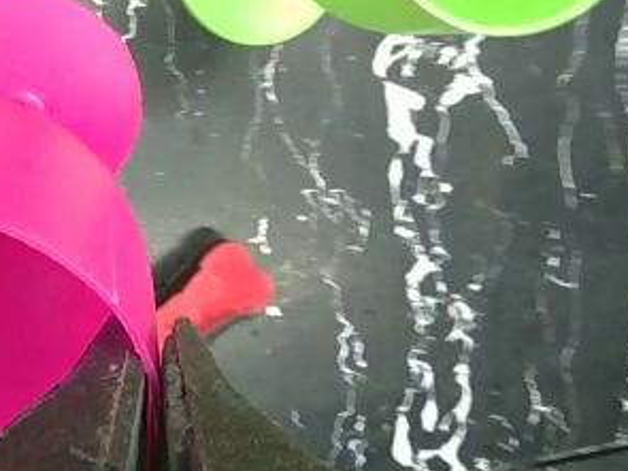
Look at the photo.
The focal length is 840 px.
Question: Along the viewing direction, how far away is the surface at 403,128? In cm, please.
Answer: 38.6

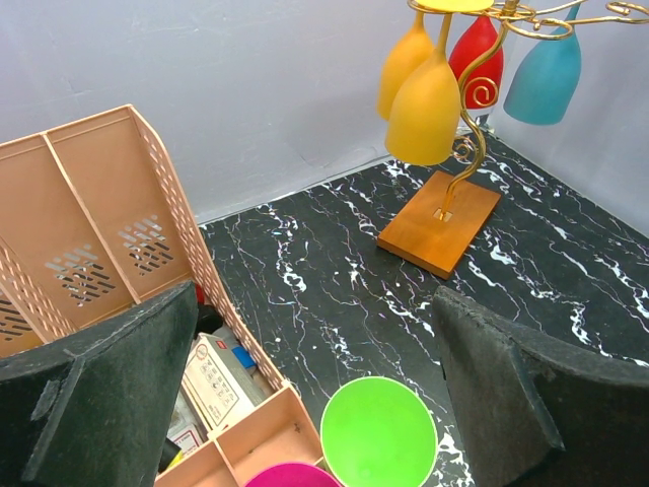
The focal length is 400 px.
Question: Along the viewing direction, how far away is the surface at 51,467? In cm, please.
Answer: 7.1

